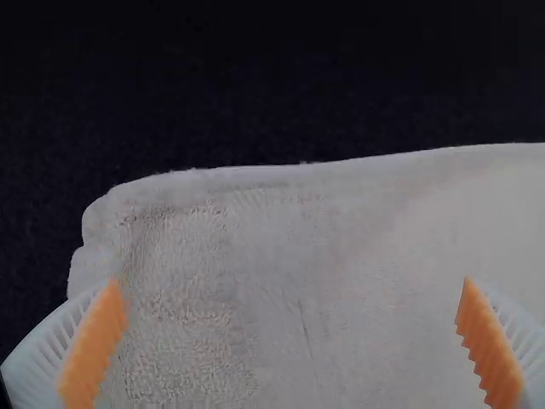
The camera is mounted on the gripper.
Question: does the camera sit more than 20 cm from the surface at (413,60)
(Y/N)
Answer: Y

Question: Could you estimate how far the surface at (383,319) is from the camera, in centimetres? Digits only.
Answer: 18

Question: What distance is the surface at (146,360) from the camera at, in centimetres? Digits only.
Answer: 14

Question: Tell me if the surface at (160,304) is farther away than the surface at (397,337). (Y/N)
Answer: N

